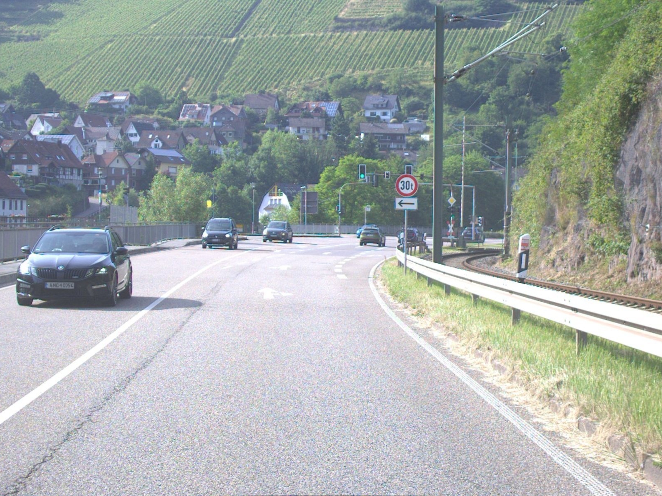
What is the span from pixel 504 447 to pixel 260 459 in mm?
1800

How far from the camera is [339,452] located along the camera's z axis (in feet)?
31.5

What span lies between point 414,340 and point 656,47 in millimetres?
30646

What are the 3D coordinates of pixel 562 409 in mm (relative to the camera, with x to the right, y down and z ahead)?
(1849, 1284, 11367)

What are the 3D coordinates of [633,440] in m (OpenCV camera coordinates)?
(1.94, 1.23, 9.09)

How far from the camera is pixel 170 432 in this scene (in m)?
10.5

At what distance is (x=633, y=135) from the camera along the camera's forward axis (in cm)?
4657

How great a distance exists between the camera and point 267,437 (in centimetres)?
1029

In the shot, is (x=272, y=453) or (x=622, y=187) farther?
(x=622, y=187)

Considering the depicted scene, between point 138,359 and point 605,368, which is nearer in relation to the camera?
point 605,368

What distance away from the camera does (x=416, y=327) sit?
2118 centimetres

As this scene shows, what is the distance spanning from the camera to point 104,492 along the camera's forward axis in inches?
320

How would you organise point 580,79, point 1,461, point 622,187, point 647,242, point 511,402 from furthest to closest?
point 580,79
point 622,187
point 647,242
point 511,402
point 1,461

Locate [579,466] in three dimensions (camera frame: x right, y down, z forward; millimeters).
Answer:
(1580, 1379, 9040)

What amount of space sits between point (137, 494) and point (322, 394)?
4994 mm

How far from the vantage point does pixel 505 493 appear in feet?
27.0

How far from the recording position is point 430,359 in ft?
53.2

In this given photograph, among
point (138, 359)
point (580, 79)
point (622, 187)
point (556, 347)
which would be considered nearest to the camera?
point (556, 347)

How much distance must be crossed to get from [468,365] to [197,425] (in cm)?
530

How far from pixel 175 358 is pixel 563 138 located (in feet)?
155

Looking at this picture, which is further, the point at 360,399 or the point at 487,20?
the point at 487,20

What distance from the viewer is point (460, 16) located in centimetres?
3808

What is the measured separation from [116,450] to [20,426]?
1.42 m
